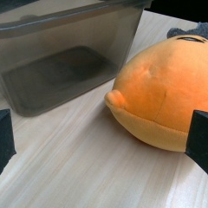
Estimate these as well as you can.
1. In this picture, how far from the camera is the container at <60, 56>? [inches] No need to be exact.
8 in
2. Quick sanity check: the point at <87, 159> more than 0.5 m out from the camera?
no
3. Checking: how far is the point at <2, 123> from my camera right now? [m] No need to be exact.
0.07 m
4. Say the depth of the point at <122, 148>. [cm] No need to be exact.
22 cm
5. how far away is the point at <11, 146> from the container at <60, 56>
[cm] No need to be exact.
14 cm
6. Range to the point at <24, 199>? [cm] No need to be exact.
17 cm
